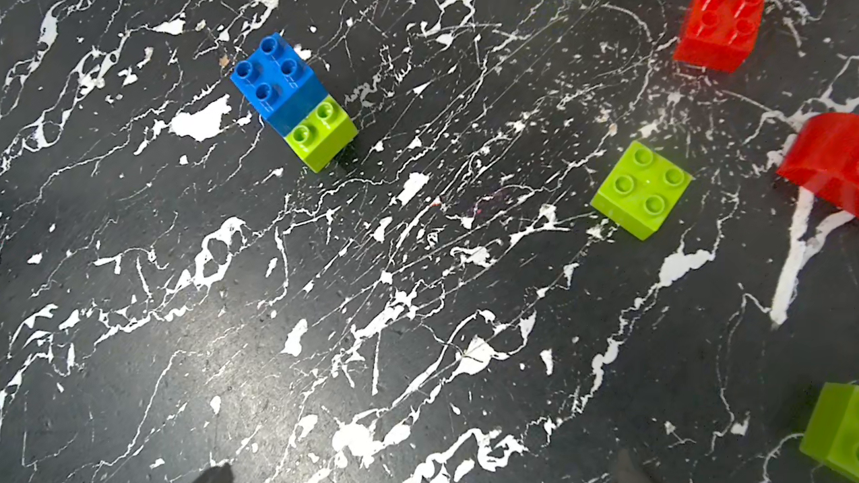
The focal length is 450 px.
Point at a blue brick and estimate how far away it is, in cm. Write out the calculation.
Position in the image: (276, 80)
Edge pixels: (254, 107), (303, 61)
Size in pixels = √((303 − 254)² + (107 − 61)²) = 67 px
Real size ≈ 3.0 cm
Depth = focal length × real size ÷ size in pixels = 450 × 3.0 ÷ 67 = 20.1 cm
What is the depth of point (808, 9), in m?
0.243
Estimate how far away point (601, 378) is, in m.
0.218
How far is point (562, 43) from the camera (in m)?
0.260
